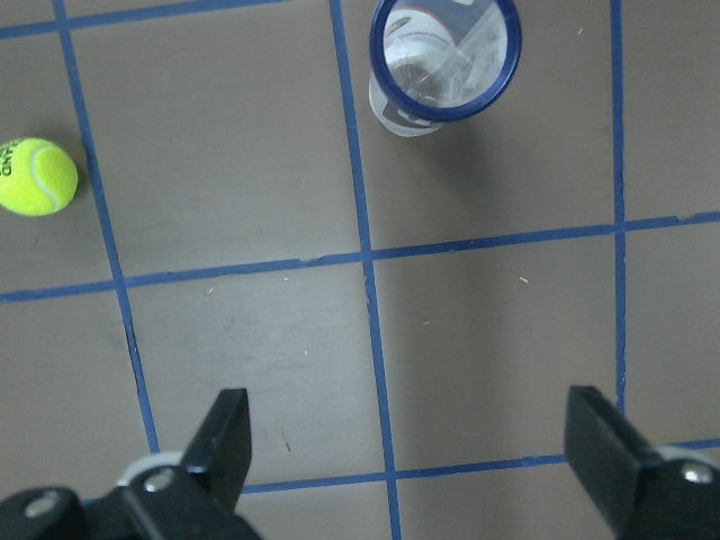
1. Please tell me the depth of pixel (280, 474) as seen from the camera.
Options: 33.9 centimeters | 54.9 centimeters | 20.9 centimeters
54.9 centimeters
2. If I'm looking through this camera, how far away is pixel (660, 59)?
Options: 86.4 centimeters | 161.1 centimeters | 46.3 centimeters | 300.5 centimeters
46.3 centimeters
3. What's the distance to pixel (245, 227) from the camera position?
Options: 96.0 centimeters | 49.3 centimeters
49.3 centimeters
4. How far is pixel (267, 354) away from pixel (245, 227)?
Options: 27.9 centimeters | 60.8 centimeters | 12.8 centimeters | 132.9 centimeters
12.8 centimeters
